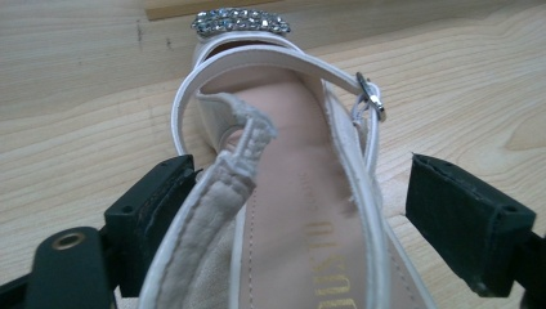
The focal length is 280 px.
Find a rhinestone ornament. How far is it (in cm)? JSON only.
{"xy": [215, 22], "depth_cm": 16.2}
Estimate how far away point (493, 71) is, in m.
0.224
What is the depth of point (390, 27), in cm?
24.9
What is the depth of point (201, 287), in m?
0.127
